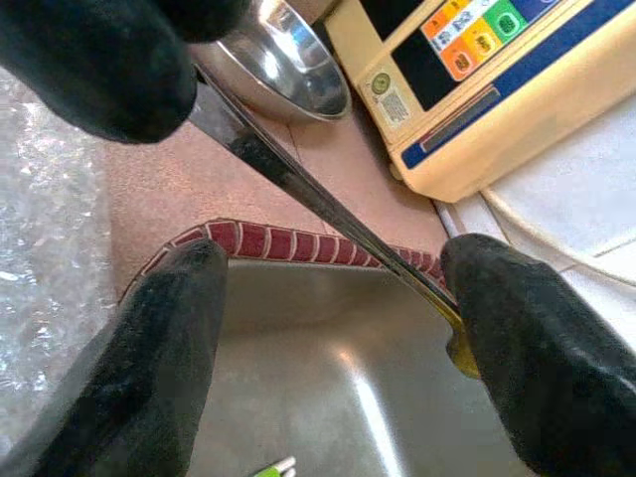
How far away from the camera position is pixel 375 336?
0.380 meters

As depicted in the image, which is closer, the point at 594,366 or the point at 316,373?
the point at 594,366

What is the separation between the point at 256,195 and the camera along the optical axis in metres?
0.232

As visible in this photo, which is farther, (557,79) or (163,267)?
(557,79)

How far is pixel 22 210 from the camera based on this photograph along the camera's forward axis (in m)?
0.097

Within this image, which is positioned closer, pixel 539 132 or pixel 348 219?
pixel 348 219

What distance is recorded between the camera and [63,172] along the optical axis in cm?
11.0

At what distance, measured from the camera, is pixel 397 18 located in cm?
35.2

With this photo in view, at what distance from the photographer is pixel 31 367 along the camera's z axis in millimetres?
87

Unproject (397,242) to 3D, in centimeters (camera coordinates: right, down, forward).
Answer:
(6.7, 0.9, 33.0)

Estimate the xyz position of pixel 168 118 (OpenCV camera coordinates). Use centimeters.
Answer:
(-1.9, -1.5, 5.1)

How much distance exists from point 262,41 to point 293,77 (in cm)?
3.9

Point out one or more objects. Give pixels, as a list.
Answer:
- thin metal utensil [299, 190]

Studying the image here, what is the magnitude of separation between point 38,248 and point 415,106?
0.305m

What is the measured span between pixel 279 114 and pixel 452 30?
16.5 centimetres

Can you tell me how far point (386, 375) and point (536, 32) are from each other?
1.032 feet

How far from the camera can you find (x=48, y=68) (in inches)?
1.69

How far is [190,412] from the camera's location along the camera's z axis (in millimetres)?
69
